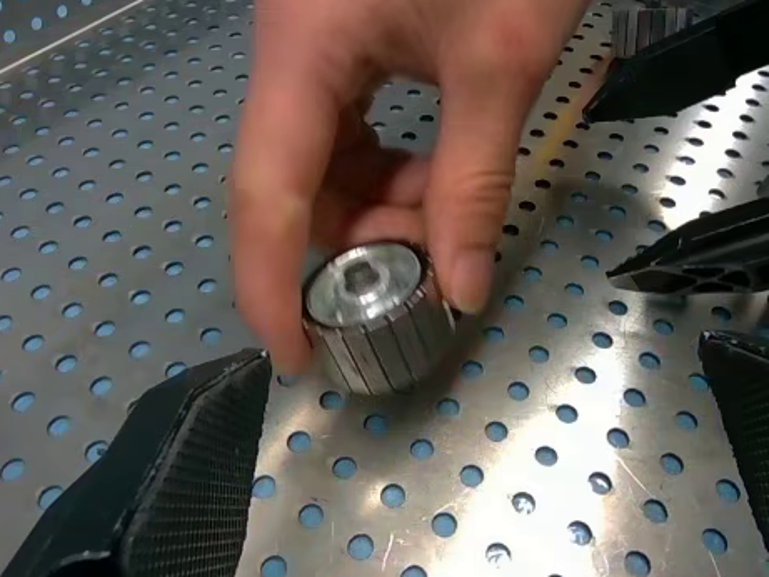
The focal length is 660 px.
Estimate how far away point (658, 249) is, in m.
0.197
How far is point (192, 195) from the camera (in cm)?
28.1
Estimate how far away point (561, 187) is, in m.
0.274
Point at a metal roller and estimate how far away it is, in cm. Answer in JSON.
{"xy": [379, 326], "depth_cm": 16.7}
